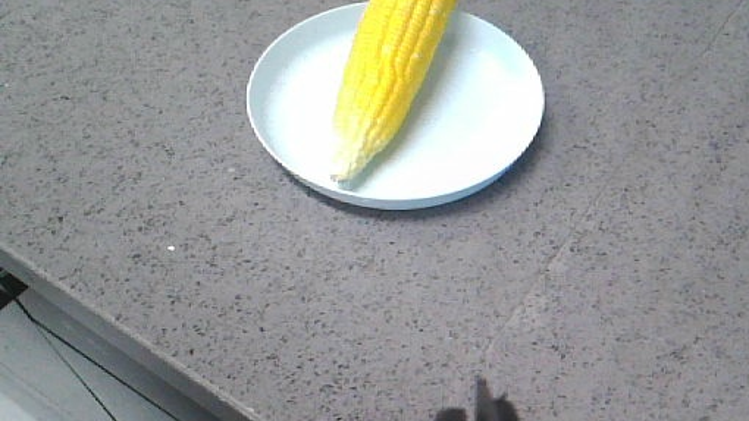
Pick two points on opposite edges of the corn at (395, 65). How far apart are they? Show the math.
Real size ≈ 4.6 cm
Opposite edges: (351, 46), (423, 77)
Size in pixels = √((423 - 351)² + (77 - 46)²) = 78 px
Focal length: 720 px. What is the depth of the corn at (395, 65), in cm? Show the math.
Depth = focal length · real size / size in pixels = 720 · 4.6 / 78 = 42.5 cm
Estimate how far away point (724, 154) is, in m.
0.46
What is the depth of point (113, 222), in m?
0.40
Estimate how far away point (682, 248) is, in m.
0.41
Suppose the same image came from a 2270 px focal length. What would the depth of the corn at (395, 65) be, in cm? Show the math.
Depth = focal length · real size / size in pixels = 2270 · 4.6 / 78 = 133.9 cm
